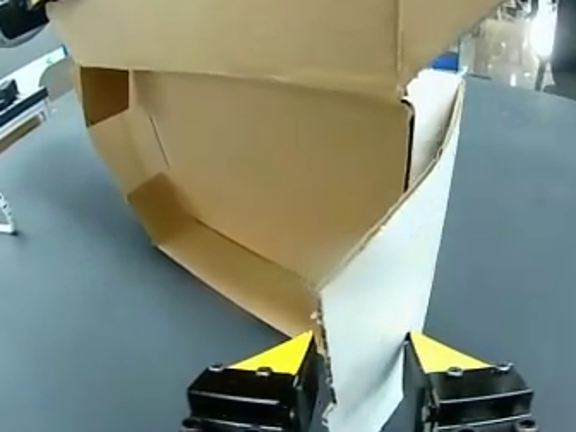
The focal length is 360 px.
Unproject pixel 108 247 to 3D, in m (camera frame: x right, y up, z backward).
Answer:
(-0.148, -0.026, -0.269)

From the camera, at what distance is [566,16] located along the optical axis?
116.0 centimetres

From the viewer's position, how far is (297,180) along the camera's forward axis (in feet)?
0.525

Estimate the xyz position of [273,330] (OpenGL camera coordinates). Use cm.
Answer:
(-1.0, -6.2, -19.3)

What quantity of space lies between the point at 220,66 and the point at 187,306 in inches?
6.24

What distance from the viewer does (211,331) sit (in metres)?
0.197

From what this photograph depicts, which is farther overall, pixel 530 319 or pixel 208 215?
pixel 208 215

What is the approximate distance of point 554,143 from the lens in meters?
0.306

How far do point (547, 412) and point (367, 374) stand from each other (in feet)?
0.367

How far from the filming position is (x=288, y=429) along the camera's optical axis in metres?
0.075

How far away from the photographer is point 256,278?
8.75 inches

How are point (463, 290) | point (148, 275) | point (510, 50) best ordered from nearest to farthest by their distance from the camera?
point (463, 290)
point (148, 275)
point (510, 50)

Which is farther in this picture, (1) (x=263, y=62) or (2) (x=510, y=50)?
(2) (x=510, y=50)

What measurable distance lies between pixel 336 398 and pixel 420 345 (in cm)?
3.0

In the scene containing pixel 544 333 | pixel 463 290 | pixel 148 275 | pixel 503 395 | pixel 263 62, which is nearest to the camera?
pixel 503 395

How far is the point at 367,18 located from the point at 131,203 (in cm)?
23.1

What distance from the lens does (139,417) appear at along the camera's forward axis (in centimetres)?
15.7

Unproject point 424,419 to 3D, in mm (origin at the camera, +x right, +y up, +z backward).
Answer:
(31, -50, -74)

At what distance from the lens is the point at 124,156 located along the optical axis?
0.782ft

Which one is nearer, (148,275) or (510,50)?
(148,275)

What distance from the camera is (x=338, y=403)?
9.0 cm

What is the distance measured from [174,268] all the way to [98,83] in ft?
0.434
